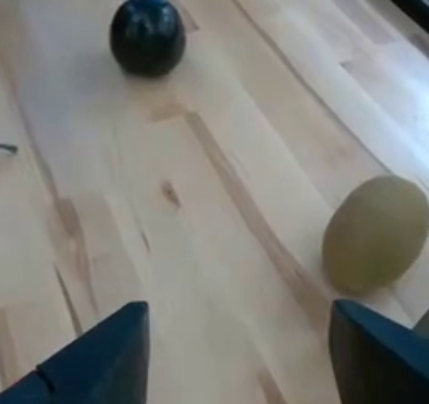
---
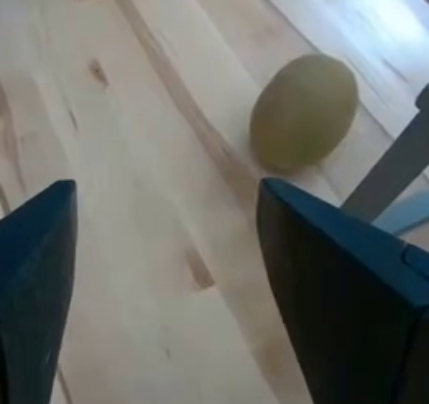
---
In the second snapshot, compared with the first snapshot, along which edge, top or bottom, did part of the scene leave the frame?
top
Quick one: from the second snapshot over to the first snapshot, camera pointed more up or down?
up
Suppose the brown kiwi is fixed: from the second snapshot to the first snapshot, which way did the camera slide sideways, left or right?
left
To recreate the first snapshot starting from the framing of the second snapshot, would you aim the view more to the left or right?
left
